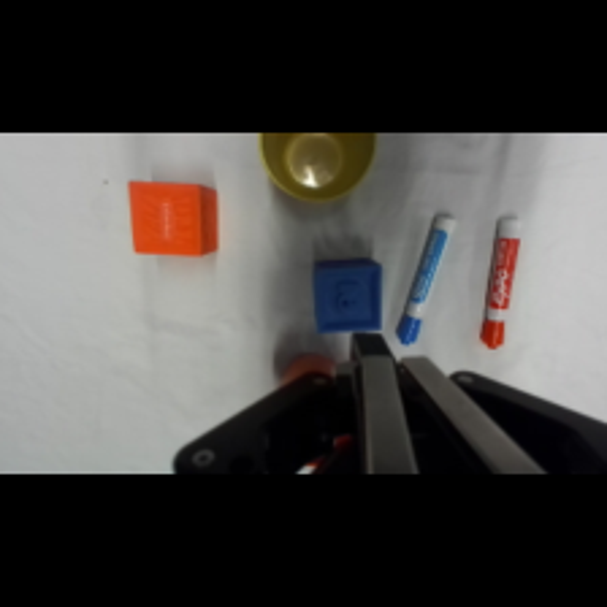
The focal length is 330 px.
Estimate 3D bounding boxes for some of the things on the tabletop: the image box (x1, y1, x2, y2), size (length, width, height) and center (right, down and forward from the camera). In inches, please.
orange block: [130, 182, 219, 255]; [2.4, 2.1, 2.0]; [-4.2, -2.9, 11.4] in

